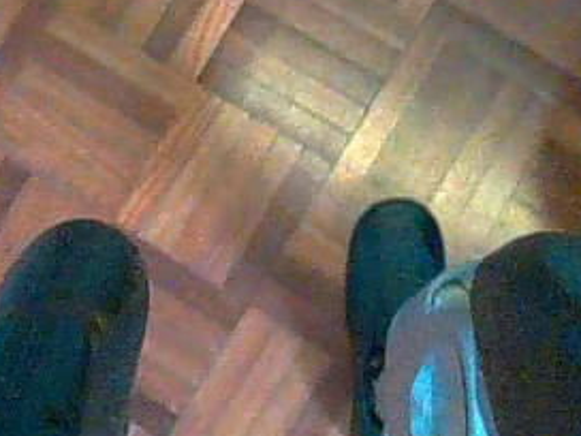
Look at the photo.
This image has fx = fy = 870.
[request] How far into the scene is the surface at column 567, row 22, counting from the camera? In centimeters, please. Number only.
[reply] 64.7
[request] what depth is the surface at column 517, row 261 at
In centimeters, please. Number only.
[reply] 10.0
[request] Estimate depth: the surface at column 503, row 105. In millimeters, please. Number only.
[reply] 648
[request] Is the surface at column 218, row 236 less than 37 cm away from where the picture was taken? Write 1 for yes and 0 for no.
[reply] 0
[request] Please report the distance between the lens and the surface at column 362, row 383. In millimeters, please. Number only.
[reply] 622
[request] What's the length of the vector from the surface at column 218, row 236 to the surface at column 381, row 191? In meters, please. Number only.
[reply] 0.125
